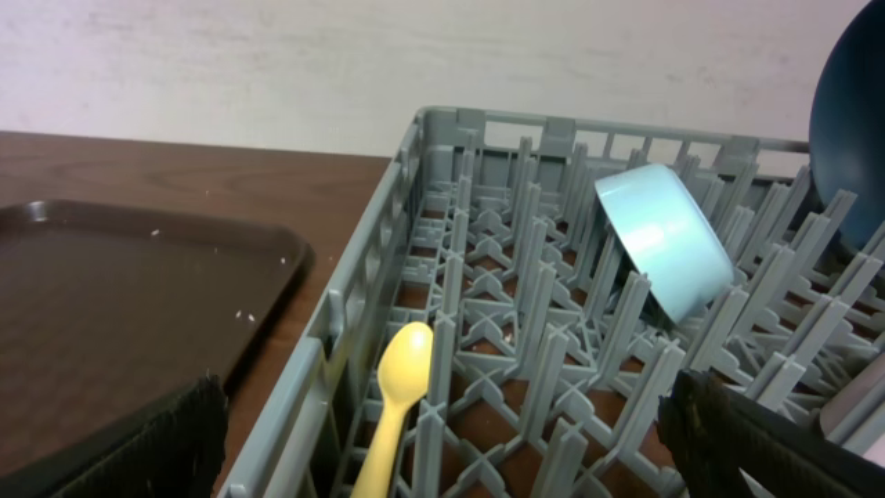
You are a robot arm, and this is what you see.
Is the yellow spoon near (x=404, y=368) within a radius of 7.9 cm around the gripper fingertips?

No.

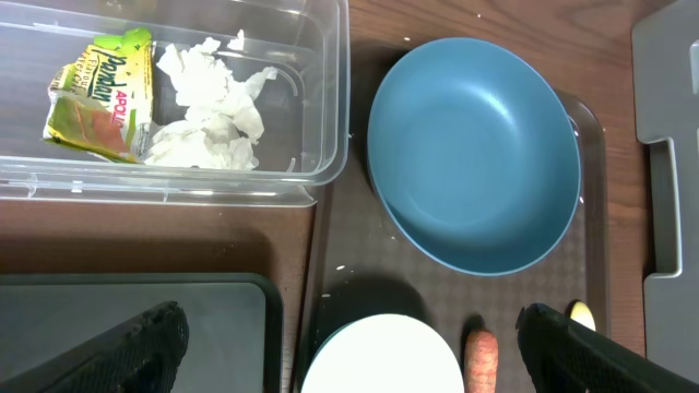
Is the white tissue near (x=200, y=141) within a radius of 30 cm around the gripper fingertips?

Yes.

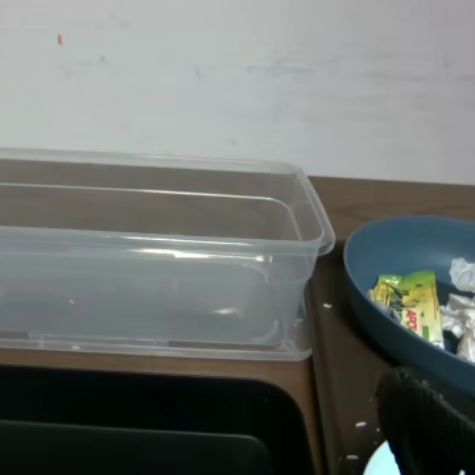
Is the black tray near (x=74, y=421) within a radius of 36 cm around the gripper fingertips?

Yes.

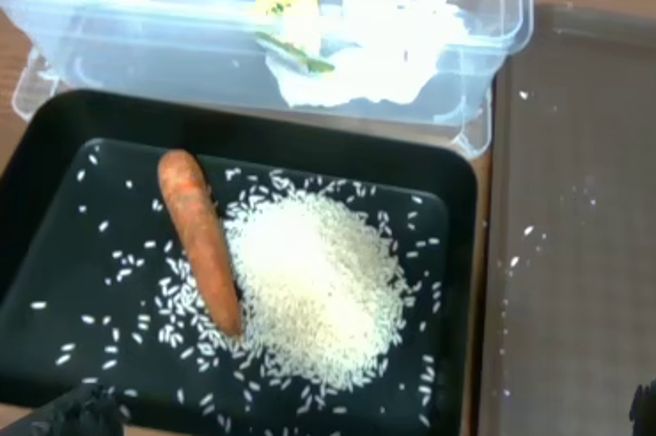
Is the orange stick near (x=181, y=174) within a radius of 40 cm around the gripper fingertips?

Yes.

